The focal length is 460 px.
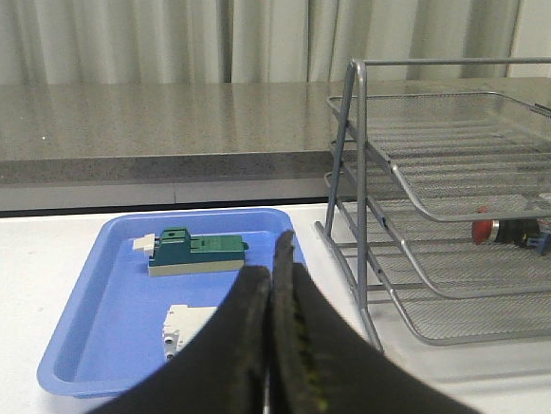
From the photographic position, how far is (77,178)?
727 millimetres

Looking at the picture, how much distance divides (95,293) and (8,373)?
11.5 cm

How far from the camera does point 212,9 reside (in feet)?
3.786

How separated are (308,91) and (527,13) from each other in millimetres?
644

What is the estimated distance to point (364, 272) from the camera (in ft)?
1.638

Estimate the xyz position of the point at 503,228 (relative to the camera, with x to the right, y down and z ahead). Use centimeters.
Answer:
(22.1, 2.0, 45.8)

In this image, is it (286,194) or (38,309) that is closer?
(38,309)

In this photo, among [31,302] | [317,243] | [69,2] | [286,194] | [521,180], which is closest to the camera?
[521,180]

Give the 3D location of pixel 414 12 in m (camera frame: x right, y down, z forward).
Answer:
(0.365, -0.508, 1.208)

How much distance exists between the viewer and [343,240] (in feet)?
2.161

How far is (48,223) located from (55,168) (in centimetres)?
8.5

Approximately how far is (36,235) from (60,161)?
0.114 m

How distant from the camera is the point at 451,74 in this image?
131.1cm

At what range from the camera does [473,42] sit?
4.229 ft

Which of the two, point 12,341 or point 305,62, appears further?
point 305,62

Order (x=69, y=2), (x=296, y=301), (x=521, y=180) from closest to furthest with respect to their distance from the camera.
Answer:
(x=296, y=301) → (x=521, y=180) → (x=69, y=2)

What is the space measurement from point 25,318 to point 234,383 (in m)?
0.533

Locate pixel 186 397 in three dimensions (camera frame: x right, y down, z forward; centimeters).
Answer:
(-1.2, 2.6, 6.5)

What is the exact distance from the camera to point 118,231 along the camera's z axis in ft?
2.145

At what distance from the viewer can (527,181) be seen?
0.472 m

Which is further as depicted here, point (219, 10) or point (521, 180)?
point (219, 10)

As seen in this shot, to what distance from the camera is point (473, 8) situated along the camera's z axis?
4.099ft

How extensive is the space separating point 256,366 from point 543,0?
1476 mm
